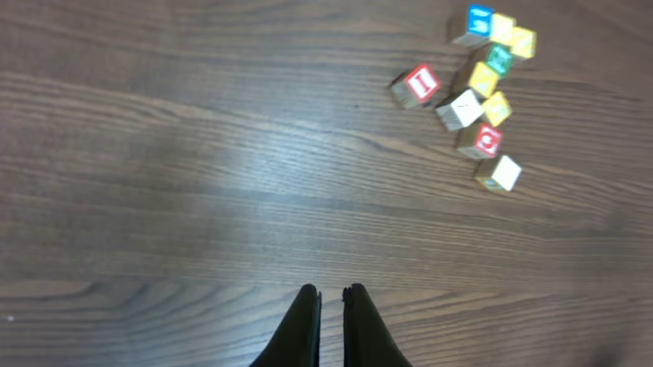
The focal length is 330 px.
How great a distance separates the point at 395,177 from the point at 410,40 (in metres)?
0.152

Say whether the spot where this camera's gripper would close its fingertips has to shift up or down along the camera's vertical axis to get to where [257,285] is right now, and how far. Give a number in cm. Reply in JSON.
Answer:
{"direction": "down", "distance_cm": 6.3}

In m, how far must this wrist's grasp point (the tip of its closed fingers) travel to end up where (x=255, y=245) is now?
0.229

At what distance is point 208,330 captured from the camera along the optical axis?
0.988 feet

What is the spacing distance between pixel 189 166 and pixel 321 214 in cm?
13.2

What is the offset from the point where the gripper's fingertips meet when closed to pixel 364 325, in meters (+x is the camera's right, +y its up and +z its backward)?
(0.009, 0.004, 0.026)

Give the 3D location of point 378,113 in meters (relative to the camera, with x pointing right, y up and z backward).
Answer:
(0.053, 0.075, -0.350)

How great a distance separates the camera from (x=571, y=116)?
434mm

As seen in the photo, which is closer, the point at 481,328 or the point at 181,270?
the point at 181,270

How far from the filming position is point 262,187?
0.314 meters

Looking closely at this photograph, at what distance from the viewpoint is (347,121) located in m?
0.339

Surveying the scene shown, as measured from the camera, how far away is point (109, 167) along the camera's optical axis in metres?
0.276

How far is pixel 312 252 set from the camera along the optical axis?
1.083ft

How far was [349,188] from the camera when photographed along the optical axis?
1.118 ft

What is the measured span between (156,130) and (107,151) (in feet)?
0.137

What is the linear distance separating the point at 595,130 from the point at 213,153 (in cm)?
49.3

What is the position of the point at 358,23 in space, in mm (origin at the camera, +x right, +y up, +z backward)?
(32, 167, -342)

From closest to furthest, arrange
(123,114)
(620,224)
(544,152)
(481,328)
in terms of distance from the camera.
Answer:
(123,114), (481,328), (544,152), (620,224)

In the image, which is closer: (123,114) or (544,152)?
(123,114)

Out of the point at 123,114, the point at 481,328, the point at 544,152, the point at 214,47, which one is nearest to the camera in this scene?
the point at 123,114

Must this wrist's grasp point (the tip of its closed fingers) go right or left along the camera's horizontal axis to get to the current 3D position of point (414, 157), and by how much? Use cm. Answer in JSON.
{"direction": "right", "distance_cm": 9.6}

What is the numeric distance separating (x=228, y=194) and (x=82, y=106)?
13.7 centimetres

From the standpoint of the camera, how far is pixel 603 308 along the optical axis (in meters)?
0.457

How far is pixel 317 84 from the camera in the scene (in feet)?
1.081

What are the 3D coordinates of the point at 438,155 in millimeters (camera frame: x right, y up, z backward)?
(124, 33, -372)

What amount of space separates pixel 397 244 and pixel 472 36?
9.37 inches

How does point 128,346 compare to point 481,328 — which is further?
point 481,328
